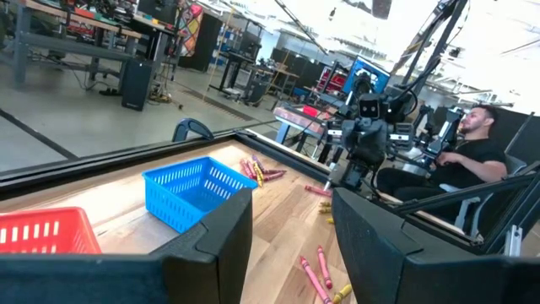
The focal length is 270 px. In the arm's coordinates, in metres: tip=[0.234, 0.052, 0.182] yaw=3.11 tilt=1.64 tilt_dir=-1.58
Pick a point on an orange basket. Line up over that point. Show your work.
Orange basket: at (53, 231)
Going straight down, the gripper lands: below the picture
Gap right in the picture ≈ -0.169 m
Gap up in the picture ≈ 0.121 m
Picture right, in the arm's axes = (cos(yaw), sin(yaw)) = (cos(3.11), sin(3.11)) = (-1.000, 0.032)
Picture up, in the arm's axes = (-sin(yaw), cos(yaw)) = (-0.032, -1.000)
Move = gap right × picture right + gap up × picture up = -0.169 × (-1.000, 0.032) + 0.121 × (-0.032, -1.000) = (0.165, -0.126) m
Target = tip + move = (0.234, 0.052) + (0.165, -0.126) = (0.399, -0.074) m
Length of the move = √(0.165² + (-0.126)²) = 0.208 m
Lined up to begin with (within 0.02 m)? 0.208 ≥ 0.02, so no
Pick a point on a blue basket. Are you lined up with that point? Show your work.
Blue basket: at (190, 186)
Going straight down, the gripper lands: below the picture
Gap right in the picture ≈ -0.096 m
Gap up in the picture ≈ 0.333 m
Picture right, in the arm's axes = (cos(yaw), sin(yaw)) = (cos(3.11), sin(3.11)) = (-1.000, 0.032)
Picture up, in the arm's axes = (-sin(yaw), cos(yaw)) = (-0.032, -1.000)
Move = gap right × picture right + gap up × picture up = -0.096 × (-1.000, 0.032) + 0.333 × (-0.032, -1.000) = (0.085, -0.336) m
Target = tip + move = (0.234, 0.052) + (0.085, -0.336) = (0.319, -0.284) m
Length of the move = √(0.085² + (-0.336)²) = 0.347 m
Lined up (within 0.02 m)? 0.347 ≥ 0.02, so no
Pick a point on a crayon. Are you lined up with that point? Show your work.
Crayon: at (325, 271)
Going straight down, the gripper lands: below the picture
Gap right in the picture ≈ 0.140 m
Gap up in the picture ≈ 0.236 m
Picture right, in the arm's axes = (cos(yaw), sin(yaw)) = (cos(3.11), sin(3.11)) = (-1.000, 0.032)
Picture up, in the arm's axes = (-sin(yaw), cos(yaw)) = (-0.032, -1.000)
Move = gap right × picture right + gap up × picture up = 0.140 × (-1.000, 0.032) + 0.236 × (-0.032, -1.000) = (-0.148, -0.232) m
Target = tip + move = (0.234, 0.052) + (-0.148, -0.232) = (0.086, -0.180) m
Length of the move = √((-0.148)² + (-0.232)²) = 0.275 m
Lined up (within 0.02 m)? 0.275 ≥ 0.02, so no
